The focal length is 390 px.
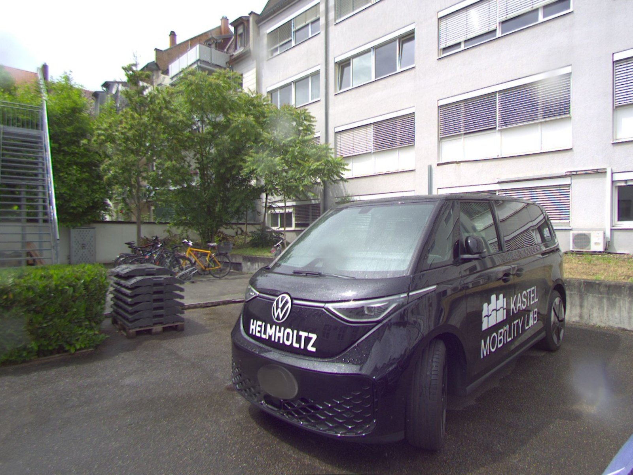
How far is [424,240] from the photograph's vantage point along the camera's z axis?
9.83 ft

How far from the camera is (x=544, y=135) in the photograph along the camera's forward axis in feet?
37.4

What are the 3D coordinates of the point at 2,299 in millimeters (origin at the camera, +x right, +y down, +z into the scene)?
(-3510, 671, 4596)

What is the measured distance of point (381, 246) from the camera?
4.95 meters

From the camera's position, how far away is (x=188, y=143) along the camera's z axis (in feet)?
46.7

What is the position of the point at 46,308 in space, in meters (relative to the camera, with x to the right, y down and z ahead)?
(-3.21, 0.81, 4.87)

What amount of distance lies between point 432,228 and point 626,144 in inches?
390

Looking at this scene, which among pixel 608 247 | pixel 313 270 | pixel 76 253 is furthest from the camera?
pixel 76 253

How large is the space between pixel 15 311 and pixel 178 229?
11.9m

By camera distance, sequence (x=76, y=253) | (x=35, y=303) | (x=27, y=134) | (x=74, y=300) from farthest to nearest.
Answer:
1. (x=76, y=253)
2. (x=27, y=134)
3. (x=74, y=300)
4. (x=35, y=303)

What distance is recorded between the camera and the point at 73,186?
636 inches

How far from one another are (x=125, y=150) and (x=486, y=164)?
1159 centimetres

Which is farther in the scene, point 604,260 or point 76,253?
point 76,253

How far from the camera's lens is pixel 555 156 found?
36.2ft

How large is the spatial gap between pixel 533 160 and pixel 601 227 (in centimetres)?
262

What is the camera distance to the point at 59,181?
15.8 metres

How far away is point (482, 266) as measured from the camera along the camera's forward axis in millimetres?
3315

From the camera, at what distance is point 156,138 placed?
50.7ft

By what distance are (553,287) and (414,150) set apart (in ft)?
34.0

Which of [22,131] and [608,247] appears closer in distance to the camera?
[608,247]

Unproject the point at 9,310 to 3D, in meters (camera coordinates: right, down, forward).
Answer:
(-3.51, 0.81, 4.70)

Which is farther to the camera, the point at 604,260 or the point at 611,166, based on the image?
the point at 611,166

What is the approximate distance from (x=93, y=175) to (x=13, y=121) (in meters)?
3.13
